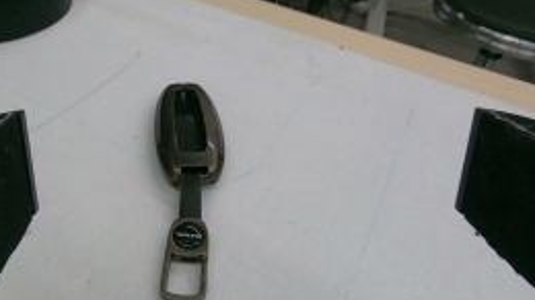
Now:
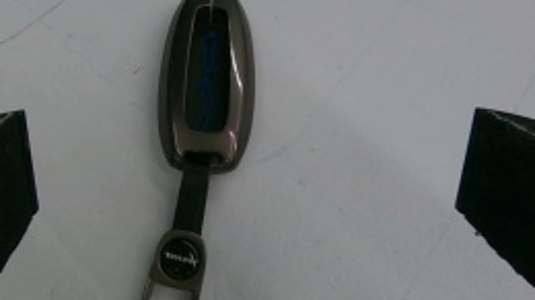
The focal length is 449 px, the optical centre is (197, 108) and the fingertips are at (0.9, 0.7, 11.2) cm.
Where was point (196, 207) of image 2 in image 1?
[194, 200]
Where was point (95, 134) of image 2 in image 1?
[110, 176]
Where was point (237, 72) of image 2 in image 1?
[209, 119]
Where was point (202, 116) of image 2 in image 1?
[189, 143]
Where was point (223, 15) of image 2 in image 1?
[193, 93]
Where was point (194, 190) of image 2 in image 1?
[191, 188]
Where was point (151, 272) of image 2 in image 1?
[167, 249]
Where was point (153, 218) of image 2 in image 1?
[162, 220]
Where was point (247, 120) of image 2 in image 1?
[221, 148]
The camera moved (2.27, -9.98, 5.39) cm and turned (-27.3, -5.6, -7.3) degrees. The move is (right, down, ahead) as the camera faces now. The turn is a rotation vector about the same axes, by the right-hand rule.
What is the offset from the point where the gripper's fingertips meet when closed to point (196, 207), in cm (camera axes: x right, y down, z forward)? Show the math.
Same point in image 1: (194, 200)
Lens distortion: small
With the camera's turn undone = (194, 200) rotated by (27.3, 5.6, 7.3) degrees = (241, -16)
Disparity in y = -16 - 207 = -223 px
Pixels from centre = -16 - 108 = -124 px
Depth = (focal length · move down - pixels from centre · move ahead) / disparity = (449 · (-9.98) - (-124) · 5.39) / (-223) = (-4481.02 - (-668.36)) / (-223) = -3812.66 / (-223) = 17.1 cm
Right of the camera = (x - centre x) · depth / focal length = (196 - 197) · 17.1 / 449 = 0.0 cm
Down from the camera = (y - centre y) · depth / focal length = (207 - 108) · 17.1 / 449 = 3.8 cm
From the fingertips = (right, down, depth) - fingertips = (0.0, 3.8, 17.1) - (0.9, 0.7, 11.2) = (-0.9, 3.1, 5.9) cm
Between the fingers? no
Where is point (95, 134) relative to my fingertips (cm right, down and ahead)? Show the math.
Same point in image 1: (110, 176)
Lens distortion: small
With the camera's turn undone = (110, 176) rotated by (27.3, 5.6, 7.3) degrees = (158, -52)
Disparity in y = -52 - 134 = -186 px
Pixels from centre = -52 - 108 = -160 px
Depth = (focal length · move down - pixels from centre · move ahead) / disparity = (449 · (-9.98) - (-160) · 5.39) / (-186) = (-4481.02 - (-862.4)) / (-186) = -3618.62 / (-186) = 19.5 cm
Right of the camera = (x - centre x) · depth / focal length = (95 - 197) · 19.5 / 449 = -4.4 cm
Down from the camera = (y - centre y) · depth / focal length = (134 - 108) · 19.5 / 449 = 1.1 cm
From the fingertips = (right, down, depth) - fingertips = (-4.4, 1.1, 19.5) - (0.9, 0.7, 11.2) = (-5.3, 0.4, 8.3) cm
Between the fingers? no
